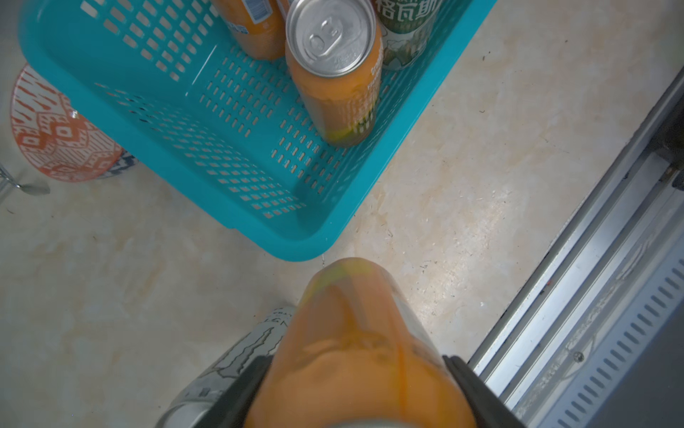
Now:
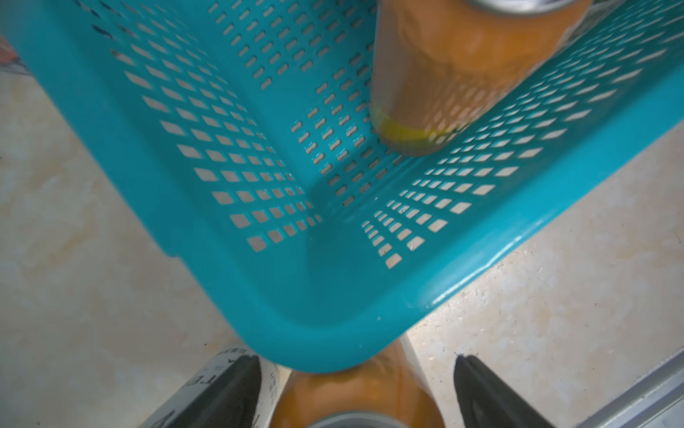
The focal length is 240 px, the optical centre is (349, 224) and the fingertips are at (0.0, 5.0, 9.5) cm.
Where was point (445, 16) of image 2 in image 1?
[316, 83]
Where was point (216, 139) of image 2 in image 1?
[231, 173]
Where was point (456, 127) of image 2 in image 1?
[364, 118]
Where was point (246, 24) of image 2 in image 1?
[225, 101]
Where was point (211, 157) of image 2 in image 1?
[232, 181]
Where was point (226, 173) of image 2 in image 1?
[242, 188]
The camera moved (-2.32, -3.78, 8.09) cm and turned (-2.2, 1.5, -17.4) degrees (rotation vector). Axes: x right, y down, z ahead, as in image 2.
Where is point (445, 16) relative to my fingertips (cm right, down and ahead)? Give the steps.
Same point in image 1: (316, 83)
Lens distortion: small
With the camera's turn undone = (316, 83) rotated by (2.2, -1.5, 17.4) degrees = (355, 66)
Parallax in x = 355 − 445 = -90 px
Pixels from centre = 355 − 349 = 6 px
Depth = (focal length × move right − pixels from centre × move ahead) ÷ parallax = (240 × (-2.32) − 6 × 8.09) ÷ (-90) = (-556.8 − 48.54) ÷ (-90) = -605.34 ÷ (-90) = 6.7 cm
Right of the camera ≈ 2.7 cm
Down from the camera ≈ -5.5 cm
Offset = (right, down, depth) − fingertips = (2.7, -5.5, 6.7) − (0.0, 5.0, 9.5) = (2.7, -10.5, -2.8) cm
Would the fingertips close on that exact spot? no
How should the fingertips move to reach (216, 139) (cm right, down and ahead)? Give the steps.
Same point in image 1: (231, 173)
Lens distortion: small
With the camera's turn undone = (231, 173) rotated by (2.2, -1.5, 17.4) degrees = (244, 128)
Parallax in x = 244 − 216 = 28 px
Pixels from centre = 244 − 349 = -105 px
Depth = (focal length × move right − pixels from centre × move ahead) ÷ parallax = (240 × (-2.32) − (-105) × 8.09) ÷ 28 = (-556.8 − (-849.45)) ÷ 28 = 292.65 ÷ 28 = 10.5 cm
Right of the camera ≈ -5.9 cm
Down from the camera ≈ -3.5 cm
Offset = (right, down, depth) − fingertips = (-5.9, -3.5, 10.5) − (0.0, 5.0, 9.5) = (-5.9, -8.5, 1.0) cm
Would the fingertips close on that exact spot? no
